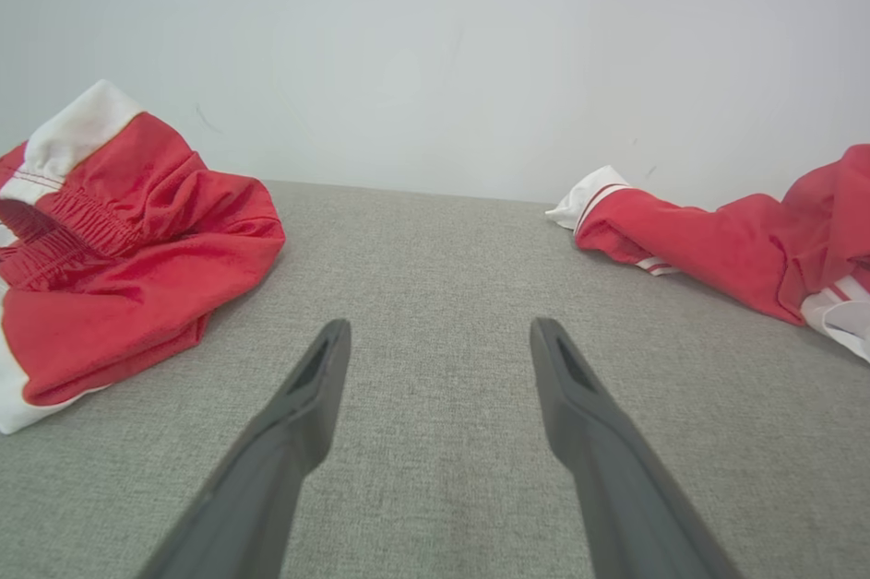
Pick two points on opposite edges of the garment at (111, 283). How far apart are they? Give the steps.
Physical span ≈ 12.9 cm
Opposite edges: (10, 152), (168, 356)
Apparent span = √((168 - 10)² + (356 - 152)²) = 258 px
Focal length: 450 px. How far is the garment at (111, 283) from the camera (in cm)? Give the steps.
Depth = focal length × physical span / apparent span = 450 × 12.9 / 258 = 22.5 cm
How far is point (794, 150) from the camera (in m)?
0.563
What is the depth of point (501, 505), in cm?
18.1
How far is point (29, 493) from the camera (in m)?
0.175
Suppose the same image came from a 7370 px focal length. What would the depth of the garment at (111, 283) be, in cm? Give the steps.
Depth = focal length × physical span / apparent span = 7370 × 12.9 / 258 = 368.5 cm
